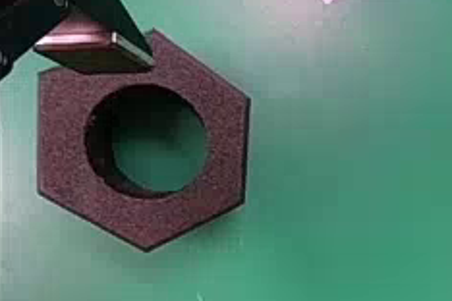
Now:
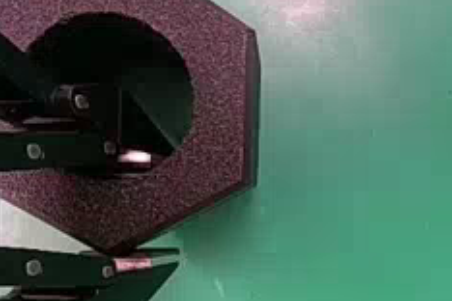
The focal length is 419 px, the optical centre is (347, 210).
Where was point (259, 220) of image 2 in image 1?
[237, 249]
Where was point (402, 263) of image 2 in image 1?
[351, 287]
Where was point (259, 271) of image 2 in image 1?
[235, 289]
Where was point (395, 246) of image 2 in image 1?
[346, 273]
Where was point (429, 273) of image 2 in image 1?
[373, 296]
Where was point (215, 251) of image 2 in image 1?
[200, 272]
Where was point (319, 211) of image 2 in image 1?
[286, 243]
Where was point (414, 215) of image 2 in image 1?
[363, 249]
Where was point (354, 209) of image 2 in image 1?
[314, 243]
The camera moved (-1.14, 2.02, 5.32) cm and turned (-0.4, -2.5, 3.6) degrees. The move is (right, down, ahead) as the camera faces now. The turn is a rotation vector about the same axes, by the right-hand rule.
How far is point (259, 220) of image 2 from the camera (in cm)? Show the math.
In image 1: (237, 249)
Lens distortion: small
Without the rotation = (237, 249) rotated by (0.4, 2.5, -3.6) degrees = (259, 252)
Shift in y = 252 - 220 = 32 px
Pixels from centre = 252 - 210 = 42 px
Depth = (focal length · move down - pixels from centre · move ahead) / shift = (419 · 2.02 - 42 · 5.32) / 32 = (846.38 - 223.44) / 32 = 622.94 / 32 = 19.5 cm
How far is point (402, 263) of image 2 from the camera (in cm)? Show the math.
In image 1: (351, 287)
Lens distortion: small
Without the rotation = (351, 287) rotated by (0.4, 2.5, -3.6) degrees = (374, 283)
Shift in x = 374 - 402 = -28 px
Pixels from centre = 374 - 347 = 27 px
Depth = (focal length · move right - pixels from centre · move ahead) / shift = (419 · (-1.14) - 27 · 5.32) / (-28) = (-477.66 - 143.64) / (-28) = -621.3 / (-28) = 22.2 cm
